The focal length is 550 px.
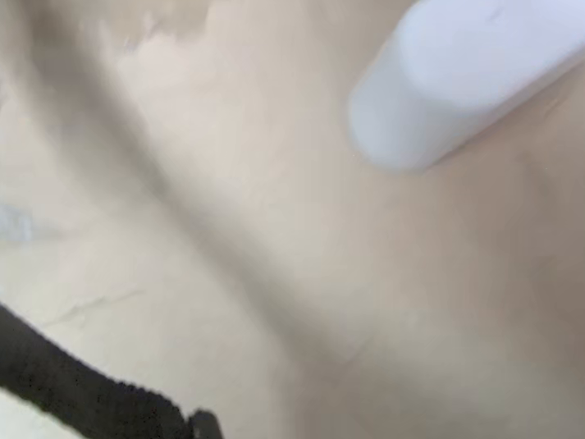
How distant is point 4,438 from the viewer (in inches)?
5.59

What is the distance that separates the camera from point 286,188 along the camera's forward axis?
172mm

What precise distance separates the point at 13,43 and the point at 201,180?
0.245 ft

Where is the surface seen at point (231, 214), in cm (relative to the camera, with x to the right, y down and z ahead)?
(-1.9, -0.2, 16.7)

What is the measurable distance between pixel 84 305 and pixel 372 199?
0.297 ft

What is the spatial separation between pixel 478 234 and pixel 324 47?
0.235 feet

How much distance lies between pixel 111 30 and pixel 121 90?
21 mm

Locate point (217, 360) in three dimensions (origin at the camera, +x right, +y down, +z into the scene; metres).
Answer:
(-0.022, 0.036, 0.158)

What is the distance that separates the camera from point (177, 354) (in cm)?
15.6

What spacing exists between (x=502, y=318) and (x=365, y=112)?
0.221 ft

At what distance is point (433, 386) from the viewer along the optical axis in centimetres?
17.0

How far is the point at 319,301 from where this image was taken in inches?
6.60

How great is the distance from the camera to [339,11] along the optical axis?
189 millimetres

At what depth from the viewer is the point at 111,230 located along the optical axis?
0.16 meters

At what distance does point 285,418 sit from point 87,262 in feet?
0.22

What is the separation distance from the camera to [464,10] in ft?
0.49

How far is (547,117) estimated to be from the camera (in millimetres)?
197

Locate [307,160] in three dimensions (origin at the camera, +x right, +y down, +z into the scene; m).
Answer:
(0.003, -0.018, 0.175)

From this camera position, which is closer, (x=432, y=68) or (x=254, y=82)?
(x=432, y=68)
